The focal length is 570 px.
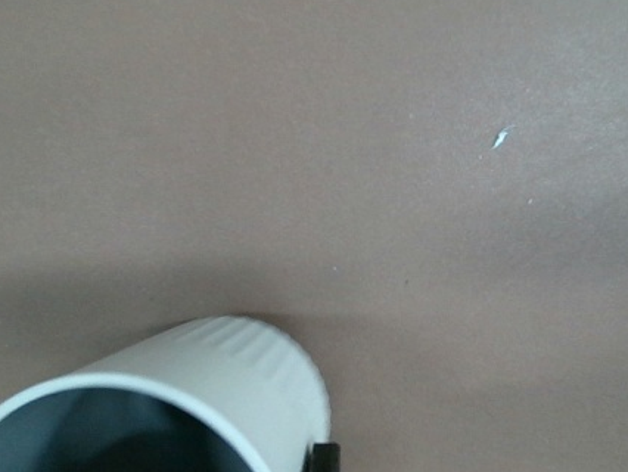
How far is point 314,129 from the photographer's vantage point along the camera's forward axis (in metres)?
0.211

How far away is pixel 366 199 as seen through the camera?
0.690 feet

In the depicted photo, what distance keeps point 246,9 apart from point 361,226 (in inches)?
3.48

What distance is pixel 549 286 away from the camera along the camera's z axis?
207mm

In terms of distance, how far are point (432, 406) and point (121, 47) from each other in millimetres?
176

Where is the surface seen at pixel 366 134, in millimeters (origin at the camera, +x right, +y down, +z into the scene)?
(19, -37, 209)

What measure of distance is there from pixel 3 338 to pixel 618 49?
253mm

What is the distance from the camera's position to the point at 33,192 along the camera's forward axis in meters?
0.219

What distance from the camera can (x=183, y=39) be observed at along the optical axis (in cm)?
21.2

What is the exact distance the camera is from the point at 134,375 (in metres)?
0.131

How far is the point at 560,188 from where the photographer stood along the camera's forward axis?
0.674ft

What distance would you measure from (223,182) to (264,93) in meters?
0.036

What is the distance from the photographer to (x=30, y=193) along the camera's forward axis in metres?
0.219

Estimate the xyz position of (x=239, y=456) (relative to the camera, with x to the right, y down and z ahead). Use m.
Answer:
(-0.027, 0.080, 0.204)

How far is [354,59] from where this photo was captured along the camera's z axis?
209mm

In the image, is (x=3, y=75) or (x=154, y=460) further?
(x=3, y=75)

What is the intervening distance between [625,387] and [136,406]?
0.179m

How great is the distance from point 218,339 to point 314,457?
0.172 feet

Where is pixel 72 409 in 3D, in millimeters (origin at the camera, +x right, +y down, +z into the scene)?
(-73, 53, 173)
